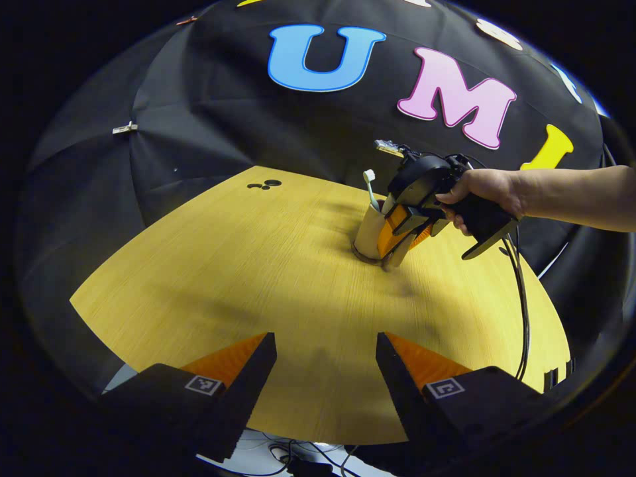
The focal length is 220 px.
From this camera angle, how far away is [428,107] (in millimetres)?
428

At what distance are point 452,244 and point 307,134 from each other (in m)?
0.571

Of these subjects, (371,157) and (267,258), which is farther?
(371,157)

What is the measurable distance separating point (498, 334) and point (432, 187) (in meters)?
0.331

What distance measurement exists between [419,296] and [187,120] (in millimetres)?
823

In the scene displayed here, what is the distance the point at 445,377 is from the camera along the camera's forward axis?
7.1 cm

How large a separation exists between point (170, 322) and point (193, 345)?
0.152 feet

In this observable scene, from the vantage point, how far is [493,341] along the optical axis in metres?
0.230

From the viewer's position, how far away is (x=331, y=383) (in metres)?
0.176

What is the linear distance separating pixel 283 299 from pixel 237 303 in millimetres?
62

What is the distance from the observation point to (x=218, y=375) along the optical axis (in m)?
0.080

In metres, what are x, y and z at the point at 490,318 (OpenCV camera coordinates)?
(0.330, 0.175, 0.279)

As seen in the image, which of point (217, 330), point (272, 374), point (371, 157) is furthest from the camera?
point (371, 157)

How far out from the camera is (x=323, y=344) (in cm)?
21.9

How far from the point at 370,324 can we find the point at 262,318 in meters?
0.141

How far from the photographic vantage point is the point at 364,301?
29.0 centimetres

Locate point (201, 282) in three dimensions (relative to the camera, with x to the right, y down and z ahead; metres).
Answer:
(-0.164, 0.068, 0.258)

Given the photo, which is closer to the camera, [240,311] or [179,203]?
[240,311]

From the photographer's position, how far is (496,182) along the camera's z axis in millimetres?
152

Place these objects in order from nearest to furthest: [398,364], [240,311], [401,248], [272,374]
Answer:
[398,364] < [272,374] < [240,311] < [401,248]

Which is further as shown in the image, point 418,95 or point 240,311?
point 418,95

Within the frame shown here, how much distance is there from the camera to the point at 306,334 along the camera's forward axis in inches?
8.96

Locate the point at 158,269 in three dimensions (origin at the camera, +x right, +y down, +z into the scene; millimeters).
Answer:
(-246, 52, 254)
